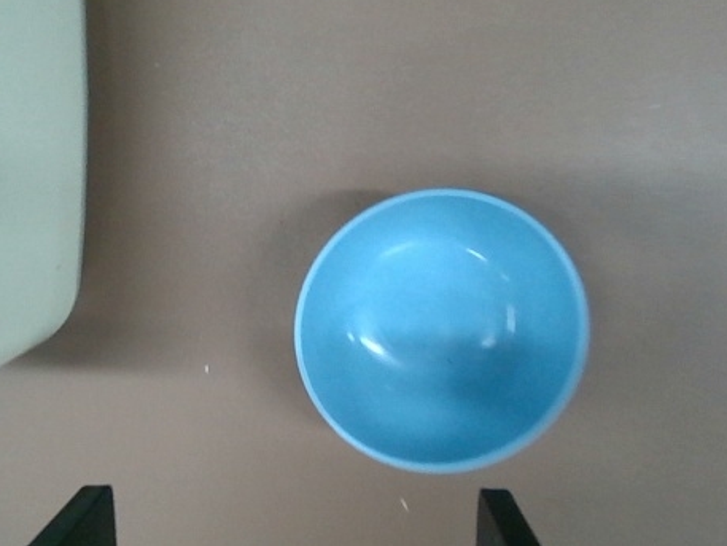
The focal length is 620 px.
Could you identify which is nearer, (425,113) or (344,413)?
(344,413)

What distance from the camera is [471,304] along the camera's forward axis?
0.325 meters

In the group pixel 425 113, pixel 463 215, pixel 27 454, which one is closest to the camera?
pixel 463 215

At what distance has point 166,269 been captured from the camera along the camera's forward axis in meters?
0.330

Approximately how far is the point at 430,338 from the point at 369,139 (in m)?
0.109

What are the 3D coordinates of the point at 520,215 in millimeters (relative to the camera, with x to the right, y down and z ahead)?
(71, -26, 285)

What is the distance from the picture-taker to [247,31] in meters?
0.311

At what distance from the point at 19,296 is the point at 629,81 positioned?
0.306m

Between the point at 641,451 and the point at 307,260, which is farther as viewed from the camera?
the point at 641,451

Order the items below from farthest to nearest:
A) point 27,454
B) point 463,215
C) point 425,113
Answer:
point 27,454 → point 425,113 → point 463,215

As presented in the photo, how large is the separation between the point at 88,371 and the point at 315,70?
0.207 meters

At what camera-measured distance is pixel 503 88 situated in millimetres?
321

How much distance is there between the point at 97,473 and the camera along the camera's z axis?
349mm

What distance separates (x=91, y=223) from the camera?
324 millimetres

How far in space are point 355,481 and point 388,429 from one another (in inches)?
2.53

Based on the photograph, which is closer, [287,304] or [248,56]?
[248,56]

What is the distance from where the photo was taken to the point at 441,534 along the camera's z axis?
36.4 centimetres

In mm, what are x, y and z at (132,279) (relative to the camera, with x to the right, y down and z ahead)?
(-126, 3, 331)

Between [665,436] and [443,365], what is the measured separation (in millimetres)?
141

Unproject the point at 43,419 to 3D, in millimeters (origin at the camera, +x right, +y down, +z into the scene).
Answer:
(-184, 84, 343)

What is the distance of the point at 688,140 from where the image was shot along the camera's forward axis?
0.328m

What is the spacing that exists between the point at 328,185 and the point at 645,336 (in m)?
0.193

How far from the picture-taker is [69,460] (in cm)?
34.7
